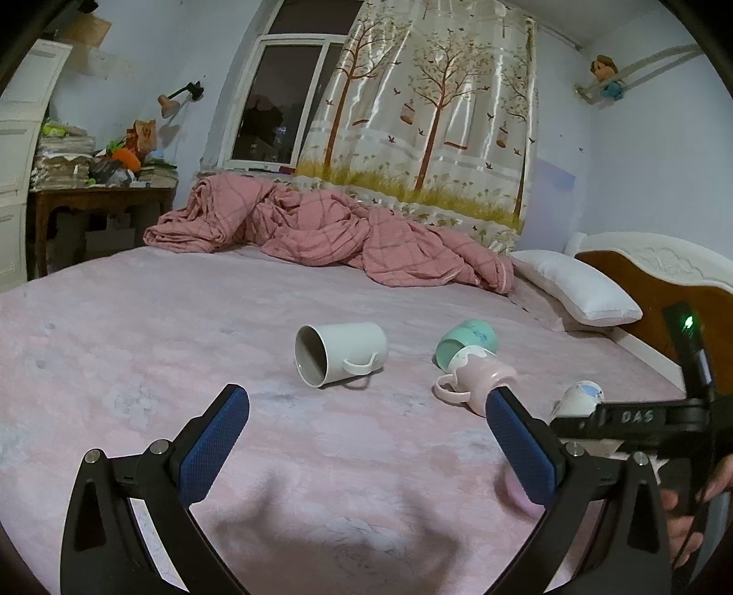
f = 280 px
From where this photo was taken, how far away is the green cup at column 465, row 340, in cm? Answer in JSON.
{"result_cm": 42.7}

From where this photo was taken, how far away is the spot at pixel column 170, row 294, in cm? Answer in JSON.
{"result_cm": 47.2}

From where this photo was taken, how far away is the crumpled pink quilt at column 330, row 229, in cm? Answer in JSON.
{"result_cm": 98.2}

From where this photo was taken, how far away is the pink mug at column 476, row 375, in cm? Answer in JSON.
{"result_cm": 35.2}

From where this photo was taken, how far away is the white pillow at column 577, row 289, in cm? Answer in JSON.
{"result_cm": 79.0}

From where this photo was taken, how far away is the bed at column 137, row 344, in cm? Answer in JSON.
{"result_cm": 29.5}

